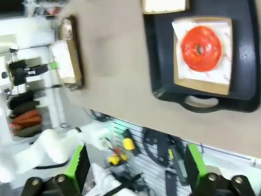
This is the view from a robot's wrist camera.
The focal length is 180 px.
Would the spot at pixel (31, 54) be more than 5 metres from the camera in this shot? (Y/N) N
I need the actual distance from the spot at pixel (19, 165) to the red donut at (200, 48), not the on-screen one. roughly 0.97 metres
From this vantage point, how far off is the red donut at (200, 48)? roughly 0.33 metres
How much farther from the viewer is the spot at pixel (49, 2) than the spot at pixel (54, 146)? roughly 1.46 metres
